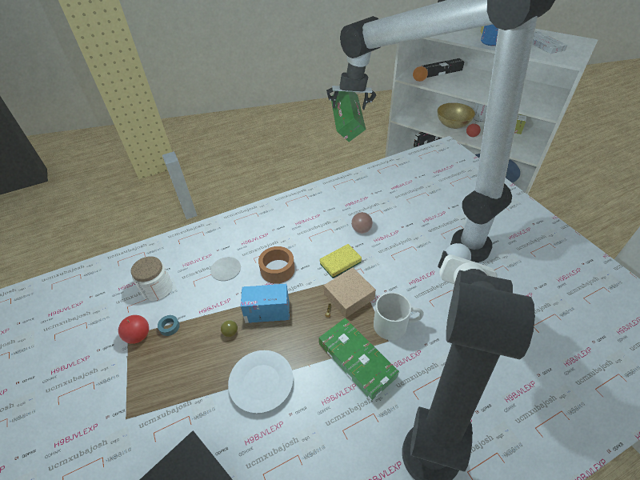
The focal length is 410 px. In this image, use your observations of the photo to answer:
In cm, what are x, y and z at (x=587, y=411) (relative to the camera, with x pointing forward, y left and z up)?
(89.7, -59.2, -38.0)

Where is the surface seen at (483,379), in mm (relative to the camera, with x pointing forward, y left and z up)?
(595, -240, -205)

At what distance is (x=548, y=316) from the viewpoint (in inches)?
41.86

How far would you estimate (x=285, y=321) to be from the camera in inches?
42.35

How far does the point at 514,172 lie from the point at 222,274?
1533 mm

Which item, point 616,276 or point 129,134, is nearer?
point 616,276

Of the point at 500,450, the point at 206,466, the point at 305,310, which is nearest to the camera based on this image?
the point at 206,466

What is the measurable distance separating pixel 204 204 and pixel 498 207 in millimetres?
1915

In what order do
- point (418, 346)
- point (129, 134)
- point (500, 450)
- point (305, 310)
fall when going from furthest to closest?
point (129, 134) > point (305, 310) > point (418, 346) > point (500, 450)

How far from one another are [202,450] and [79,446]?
310 mm

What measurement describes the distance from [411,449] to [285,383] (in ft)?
1.05

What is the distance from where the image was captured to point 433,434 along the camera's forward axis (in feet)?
2.34

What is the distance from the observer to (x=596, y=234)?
2275mm

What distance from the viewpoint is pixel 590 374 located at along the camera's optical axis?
95.3 cm

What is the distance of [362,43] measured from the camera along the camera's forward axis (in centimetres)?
111.7

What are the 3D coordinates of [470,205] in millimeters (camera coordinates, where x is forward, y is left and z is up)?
(1079, -399, 93)

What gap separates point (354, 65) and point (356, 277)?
0.62 metres

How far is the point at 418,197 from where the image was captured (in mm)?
1397

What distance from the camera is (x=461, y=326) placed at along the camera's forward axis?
0.53m

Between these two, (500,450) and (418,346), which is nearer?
(500,450)

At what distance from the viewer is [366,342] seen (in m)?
0.99

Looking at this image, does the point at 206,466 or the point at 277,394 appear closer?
the point at 206,466

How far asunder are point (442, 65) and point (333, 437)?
63.99 inches
